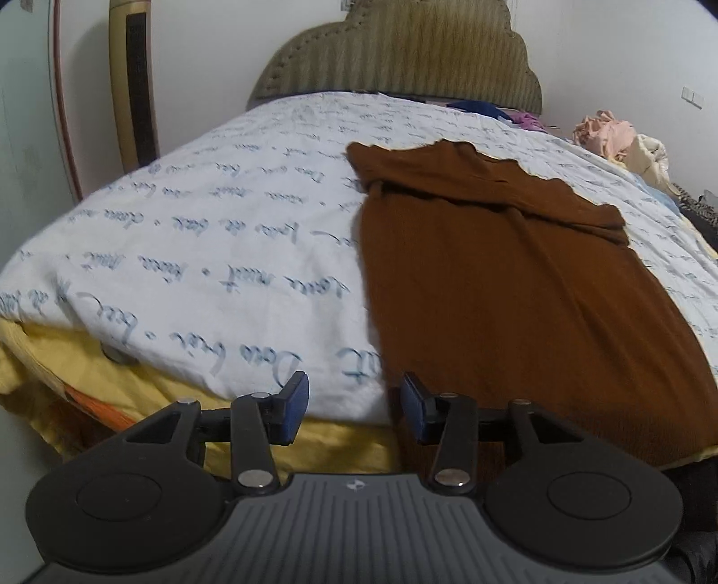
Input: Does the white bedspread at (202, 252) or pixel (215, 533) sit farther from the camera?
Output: the white bedspread at (202, 252)
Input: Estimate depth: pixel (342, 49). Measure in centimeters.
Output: 112.1 cm
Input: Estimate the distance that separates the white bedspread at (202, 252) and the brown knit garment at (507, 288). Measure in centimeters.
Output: 24.7 cm
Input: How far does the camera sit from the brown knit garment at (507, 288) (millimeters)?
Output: 257 mm
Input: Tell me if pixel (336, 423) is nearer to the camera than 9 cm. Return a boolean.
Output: false
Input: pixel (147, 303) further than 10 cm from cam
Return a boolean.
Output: true
